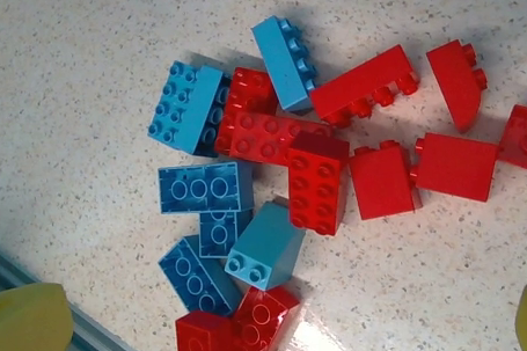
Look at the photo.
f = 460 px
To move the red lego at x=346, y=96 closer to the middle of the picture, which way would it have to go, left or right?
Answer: left
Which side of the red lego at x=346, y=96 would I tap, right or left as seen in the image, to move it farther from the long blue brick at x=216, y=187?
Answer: left
